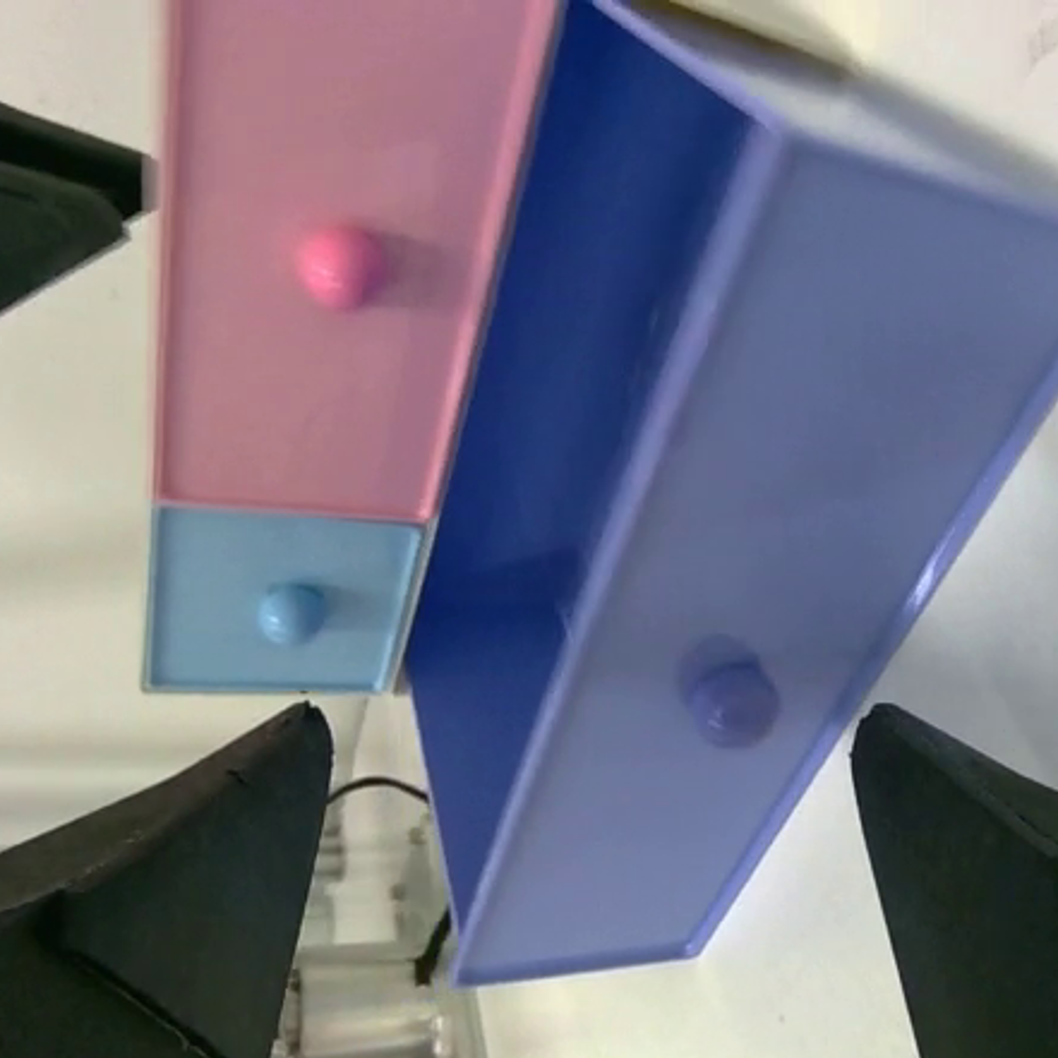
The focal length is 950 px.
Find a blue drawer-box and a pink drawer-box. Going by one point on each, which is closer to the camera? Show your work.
Blue drawer-box: at (797, 310), depth ≈ 15.2 cm
Pink drawer-box: at (344, 137), depth ≈ 22.5 cm
Compare the depths: 15.2 < 22.5
Closer to the camera: blue drawer-box
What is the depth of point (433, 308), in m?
0.258
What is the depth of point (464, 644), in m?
0.357
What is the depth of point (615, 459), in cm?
34.0
